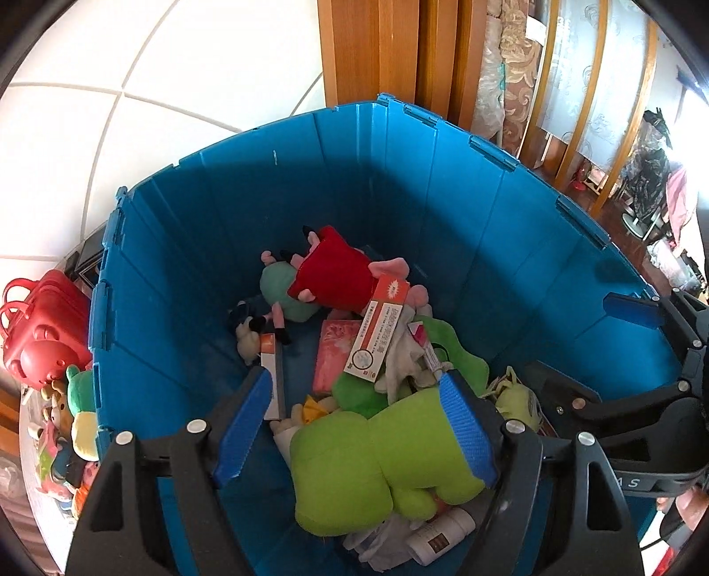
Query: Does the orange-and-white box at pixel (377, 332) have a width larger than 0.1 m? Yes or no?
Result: no
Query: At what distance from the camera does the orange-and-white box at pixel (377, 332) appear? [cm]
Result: Its depth is about 33.4 cm.
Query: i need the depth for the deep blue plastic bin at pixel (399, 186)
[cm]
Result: 38.4 cm.
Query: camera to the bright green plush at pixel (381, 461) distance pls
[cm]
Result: Close to 20.2 cm.
